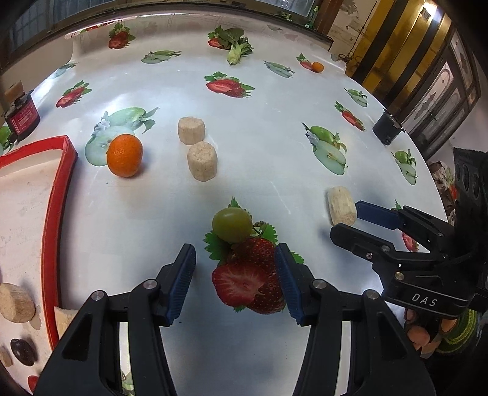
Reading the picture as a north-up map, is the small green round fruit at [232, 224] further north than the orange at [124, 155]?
no
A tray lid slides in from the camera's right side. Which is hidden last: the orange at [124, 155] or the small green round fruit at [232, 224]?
the orange
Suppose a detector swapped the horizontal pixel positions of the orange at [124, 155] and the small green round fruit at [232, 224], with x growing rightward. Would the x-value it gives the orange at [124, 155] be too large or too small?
too large
